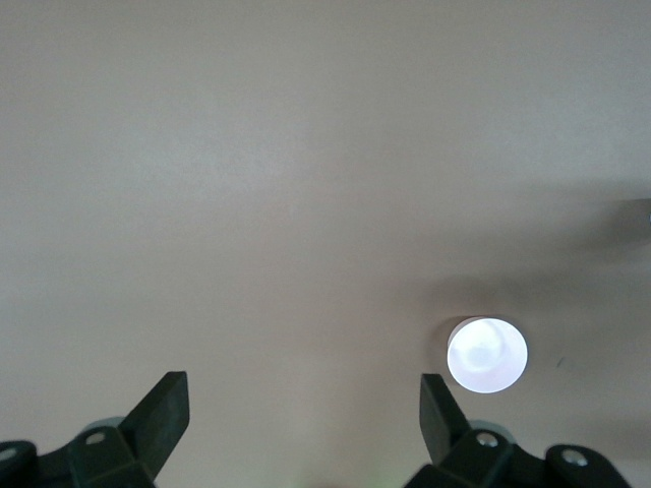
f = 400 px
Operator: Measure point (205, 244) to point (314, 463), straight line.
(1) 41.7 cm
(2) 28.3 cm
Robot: (1) 41.7 cm
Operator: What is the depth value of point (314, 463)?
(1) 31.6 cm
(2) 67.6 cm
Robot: (2) 67.6 cm
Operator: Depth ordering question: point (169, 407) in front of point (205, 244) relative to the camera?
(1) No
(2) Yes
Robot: (2) Yes
